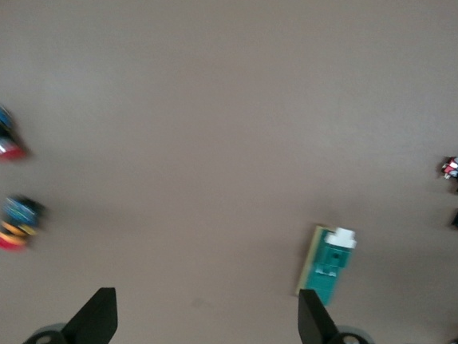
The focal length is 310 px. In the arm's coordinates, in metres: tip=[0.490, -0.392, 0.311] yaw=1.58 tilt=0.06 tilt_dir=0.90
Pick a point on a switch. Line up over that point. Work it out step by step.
Switch: pixel (327, 263)
Going straight down, the gripper lands at: (210, 203)
Offset right in the picture: about 0.172 m
Offset up in the picture: about -0.090 m
Picture right, in the arm's axes = (cos(yaw), sin(yaw)) = (cos(1.58), sin(1.58)) = (-0.009, 1.000)
Picture up, in the arm's axes = (-sin(yaw), cos(yaw)) = (-1.000, -0.009)
Move = offset right * picture right + offset up * picture up = 0.172 * (-0.009, 1.000) + (-0.090) * (-1.000, -0.009) = (0.088, 0.173) m
Goal = tip + move = (0.490, -0.392) + (0.088, 0.173) = (0.578, -0.219) m
Distance to move = sqrt(0.088^2 + 0.173^2) = 0.194 m
Already lined up (within 0.02 m)? 0.194 >= 0.02, so no
